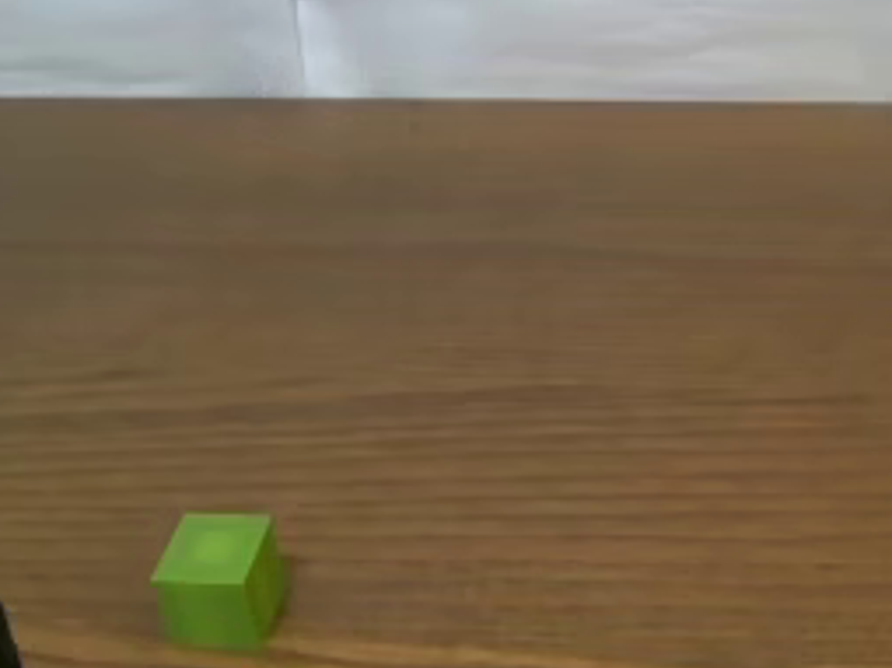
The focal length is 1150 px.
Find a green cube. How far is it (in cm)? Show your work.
Position in the image: (218, 578)
Endpoints: (152, 580), (285, 580)
Apparent size = 285 − 152 = 133 px
Real size ≈ 3.6 cm
Distance from the camera = focal length × real size ÷ apparent size = 1150 × 3.6 ÷ 133 = 31.1 cm
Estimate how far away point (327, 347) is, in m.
0.45
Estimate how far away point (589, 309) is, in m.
0.46
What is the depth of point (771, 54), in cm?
61.6
